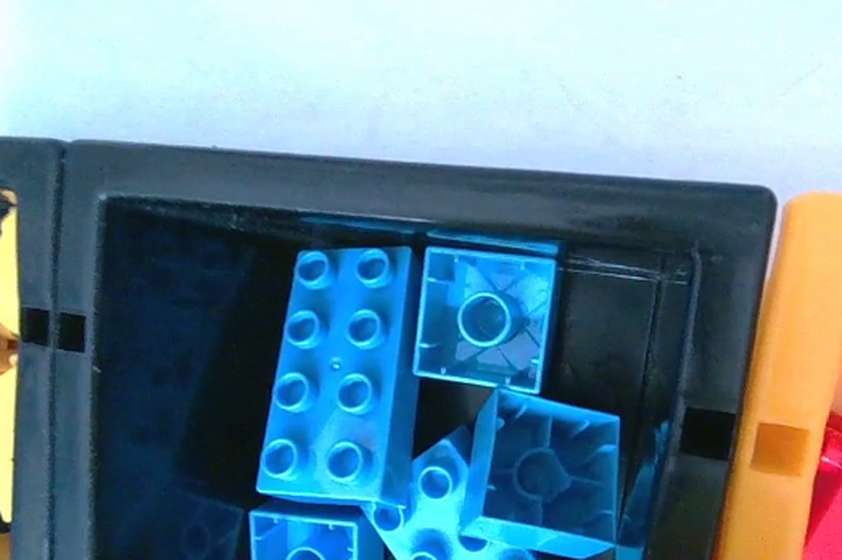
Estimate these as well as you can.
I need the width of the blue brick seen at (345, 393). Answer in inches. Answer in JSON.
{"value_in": 1.3}
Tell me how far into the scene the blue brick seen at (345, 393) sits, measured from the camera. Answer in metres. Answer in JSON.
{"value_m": 0.146}
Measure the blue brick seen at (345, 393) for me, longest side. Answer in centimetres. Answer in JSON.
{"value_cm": 6.1}
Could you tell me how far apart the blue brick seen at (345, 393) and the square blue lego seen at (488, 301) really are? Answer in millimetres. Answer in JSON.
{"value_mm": 40}
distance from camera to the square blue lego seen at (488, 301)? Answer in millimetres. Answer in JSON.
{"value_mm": 150}
